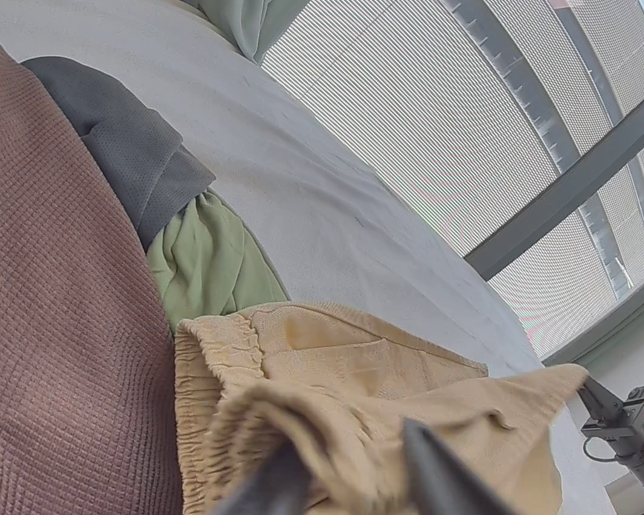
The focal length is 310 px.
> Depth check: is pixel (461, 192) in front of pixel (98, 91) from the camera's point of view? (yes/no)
No
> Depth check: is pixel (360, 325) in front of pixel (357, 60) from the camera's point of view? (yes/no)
Yes
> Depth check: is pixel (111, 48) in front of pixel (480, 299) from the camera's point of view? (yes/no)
Yes
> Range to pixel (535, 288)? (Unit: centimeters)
143.3 cm
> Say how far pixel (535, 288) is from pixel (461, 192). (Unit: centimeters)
71.1 cm
